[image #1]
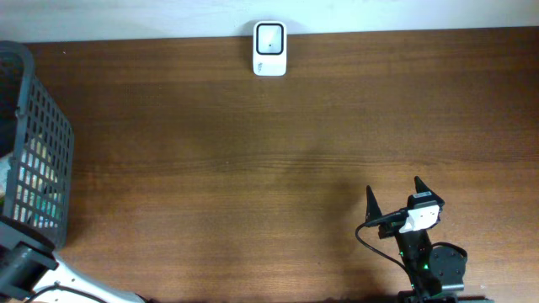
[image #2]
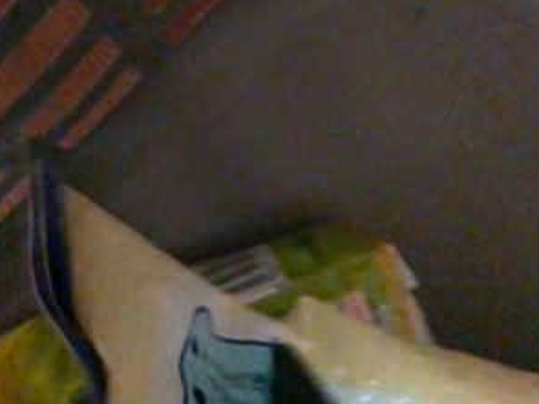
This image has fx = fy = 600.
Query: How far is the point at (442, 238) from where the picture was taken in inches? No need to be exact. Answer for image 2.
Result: 7
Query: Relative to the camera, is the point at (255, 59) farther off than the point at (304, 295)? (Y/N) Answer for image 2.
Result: Y
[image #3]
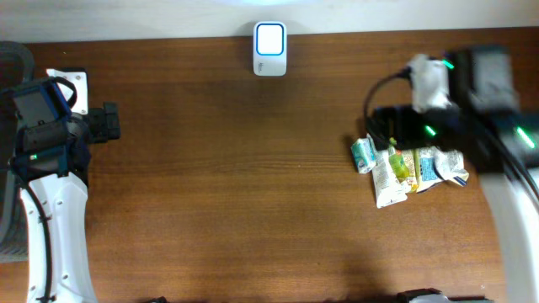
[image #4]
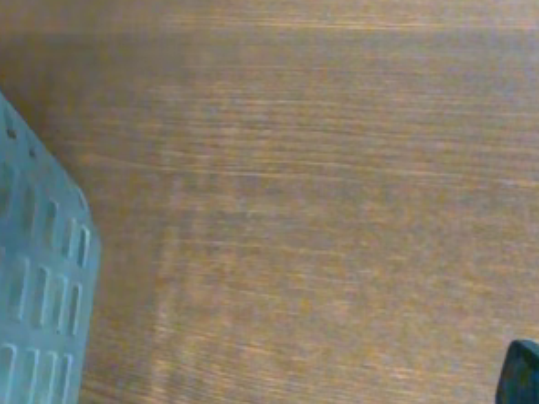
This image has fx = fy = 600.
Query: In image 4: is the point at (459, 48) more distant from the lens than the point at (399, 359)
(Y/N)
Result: Y
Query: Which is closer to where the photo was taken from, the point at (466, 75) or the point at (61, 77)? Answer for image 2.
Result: point at (61, 77)
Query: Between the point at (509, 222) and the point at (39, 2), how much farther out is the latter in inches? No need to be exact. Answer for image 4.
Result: 4
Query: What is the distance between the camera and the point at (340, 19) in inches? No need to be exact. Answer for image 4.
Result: 16
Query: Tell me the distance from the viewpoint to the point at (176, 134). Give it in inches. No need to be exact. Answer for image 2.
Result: 6
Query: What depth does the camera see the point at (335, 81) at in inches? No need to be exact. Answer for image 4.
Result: 15
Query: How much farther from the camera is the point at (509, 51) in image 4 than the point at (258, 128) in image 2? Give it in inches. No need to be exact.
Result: 8
